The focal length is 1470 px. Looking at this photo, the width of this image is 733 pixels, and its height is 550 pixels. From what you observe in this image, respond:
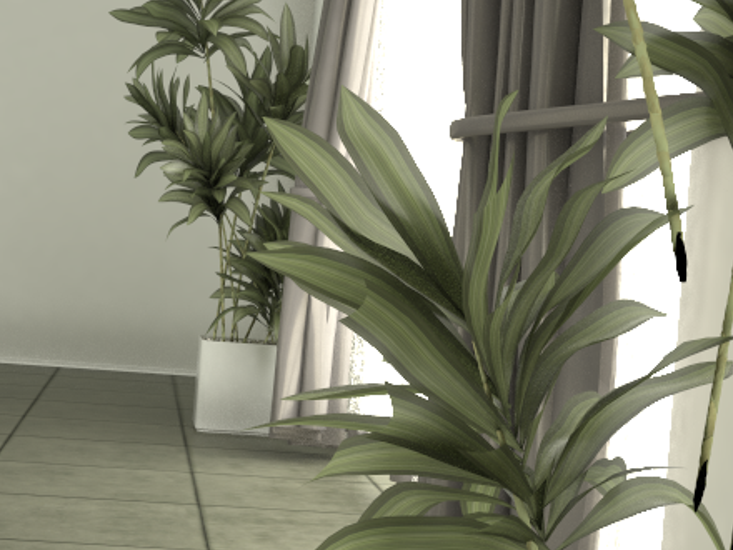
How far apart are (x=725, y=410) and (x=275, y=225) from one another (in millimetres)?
3593

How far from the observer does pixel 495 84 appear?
2.43 m

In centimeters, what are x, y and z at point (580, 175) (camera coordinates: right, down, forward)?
(33, -15, 228)

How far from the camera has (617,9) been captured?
232 cm

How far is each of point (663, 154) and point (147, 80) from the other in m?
6.83

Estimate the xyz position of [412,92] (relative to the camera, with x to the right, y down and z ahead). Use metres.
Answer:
(0.14, -0.55, 4.47)

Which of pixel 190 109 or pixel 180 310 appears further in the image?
pixel 180 310

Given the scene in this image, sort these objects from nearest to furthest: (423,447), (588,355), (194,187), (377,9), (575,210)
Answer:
1. (423,447)
2. (575,210)
3. (588,355)
4. (377,9)
5. (194,187)

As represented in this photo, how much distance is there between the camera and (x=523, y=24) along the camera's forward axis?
236 centimetres

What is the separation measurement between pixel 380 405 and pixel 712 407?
118 inches

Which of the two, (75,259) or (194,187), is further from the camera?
(75,259)

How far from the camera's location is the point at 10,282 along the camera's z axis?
8031 millimetres

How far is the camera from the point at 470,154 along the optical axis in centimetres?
239

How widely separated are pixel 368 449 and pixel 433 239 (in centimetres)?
24

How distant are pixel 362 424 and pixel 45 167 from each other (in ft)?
22.2

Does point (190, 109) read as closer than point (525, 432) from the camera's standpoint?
No

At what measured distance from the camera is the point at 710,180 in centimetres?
224

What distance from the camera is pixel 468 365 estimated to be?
1.58m

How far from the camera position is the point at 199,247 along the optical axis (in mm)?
8179

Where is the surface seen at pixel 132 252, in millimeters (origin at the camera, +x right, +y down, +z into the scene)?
(-1301, -125, 8123)

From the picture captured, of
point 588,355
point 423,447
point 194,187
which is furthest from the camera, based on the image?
point 194,187

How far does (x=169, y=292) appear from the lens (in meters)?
8.16

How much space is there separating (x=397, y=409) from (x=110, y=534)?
2.21m
